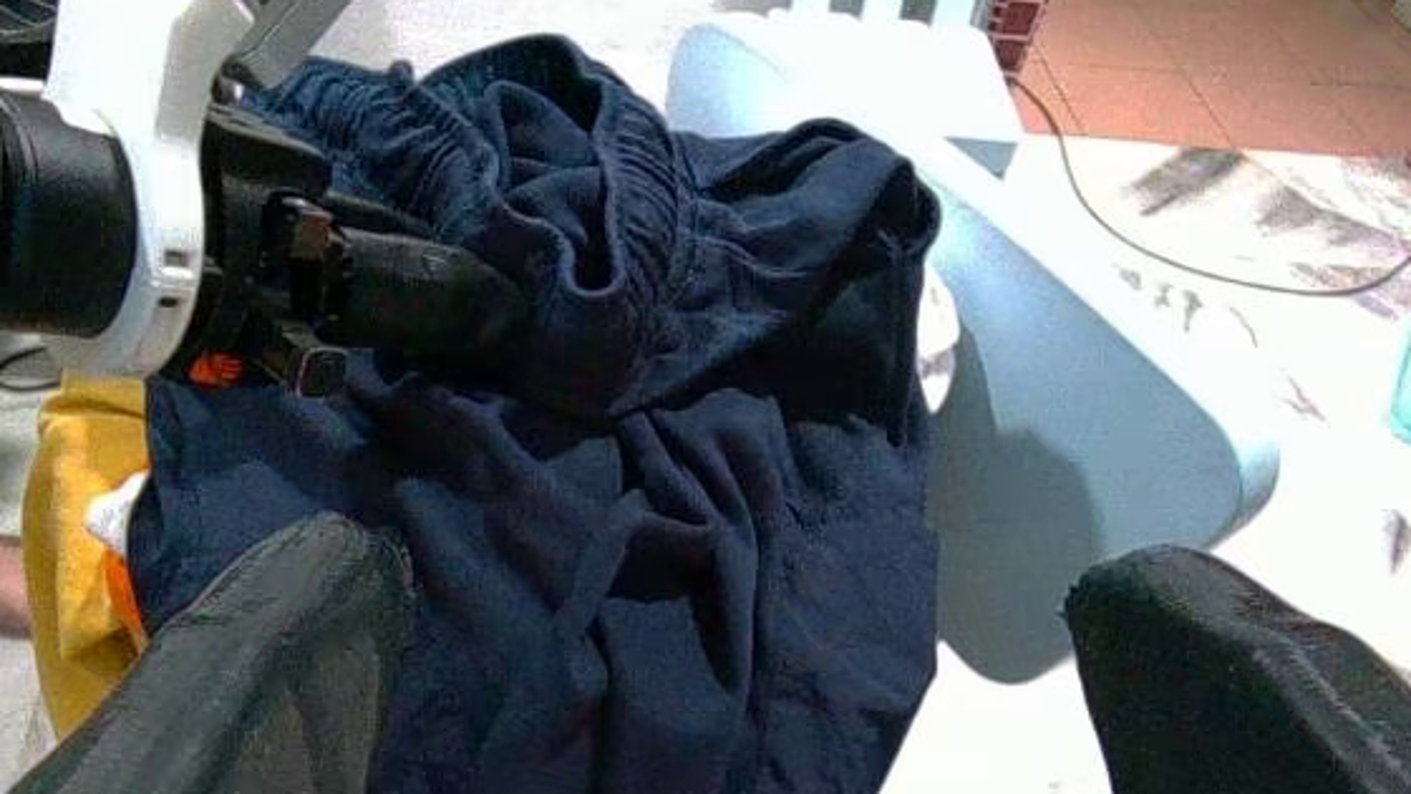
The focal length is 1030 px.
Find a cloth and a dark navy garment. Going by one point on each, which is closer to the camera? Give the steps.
Cloth: at (91, 424), depth ≈ 36.2 cm
Dark navy garment: at (668, 669), depth ≈ 28.2 cm
Compare the depths: 28.2 < 36.2
Answer: dark navy garment
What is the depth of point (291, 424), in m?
0.307
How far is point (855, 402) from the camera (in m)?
0.352
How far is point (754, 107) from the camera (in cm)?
45.6
